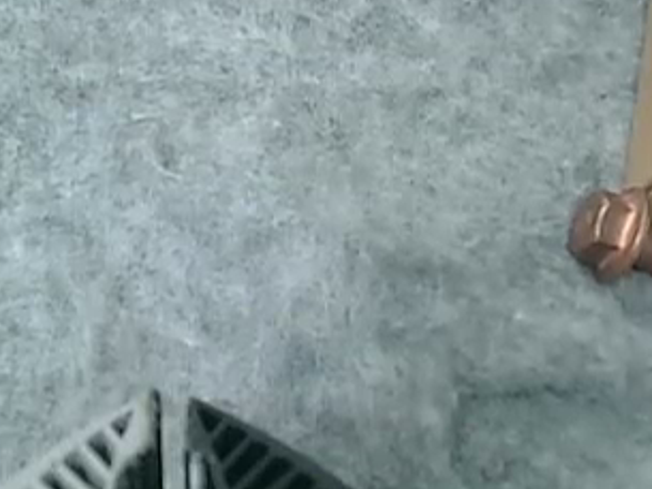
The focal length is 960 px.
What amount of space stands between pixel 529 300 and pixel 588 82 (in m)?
0.061

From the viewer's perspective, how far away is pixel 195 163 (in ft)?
0.662

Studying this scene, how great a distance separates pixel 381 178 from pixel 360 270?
2.3cm

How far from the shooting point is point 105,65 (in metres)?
0.209

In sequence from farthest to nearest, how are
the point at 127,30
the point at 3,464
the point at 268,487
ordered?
the point at 127,30, the point at 3,464, the point at 268,487

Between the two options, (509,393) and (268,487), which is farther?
(509,393)

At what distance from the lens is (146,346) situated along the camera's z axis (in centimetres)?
18.0

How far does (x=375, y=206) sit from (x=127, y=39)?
0.065 meters

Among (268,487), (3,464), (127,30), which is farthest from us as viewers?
(127,30)

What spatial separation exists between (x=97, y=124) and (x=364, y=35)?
6.7cm

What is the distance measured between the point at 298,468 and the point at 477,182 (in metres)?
0.113

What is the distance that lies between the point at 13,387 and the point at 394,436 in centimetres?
7.1

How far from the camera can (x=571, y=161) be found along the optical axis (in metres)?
0.219

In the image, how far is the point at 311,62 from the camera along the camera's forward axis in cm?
22.0

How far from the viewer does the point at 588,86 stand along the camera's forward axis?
0.756 feet

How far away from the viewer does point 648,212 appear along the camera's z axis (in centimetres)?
20.8

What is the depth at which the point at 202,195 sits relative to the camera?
19.9cm

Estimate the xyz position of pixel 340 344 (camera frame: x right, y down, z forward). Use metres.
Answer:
(0.003, 0.020, 0.188)

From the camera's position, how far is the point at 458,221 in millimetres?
207

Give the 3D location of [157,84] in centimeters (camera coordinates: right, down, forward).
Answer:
(-3.7, -3.5, 20.9)

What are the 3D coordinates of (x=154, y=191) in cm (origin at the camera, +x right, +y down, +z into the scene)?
(-3.5, -1.1, 19.7)

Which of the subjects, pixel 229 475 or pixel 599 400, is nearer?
pixel 229 475

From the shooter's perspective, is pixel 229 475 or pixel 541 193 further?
pixel 541 193
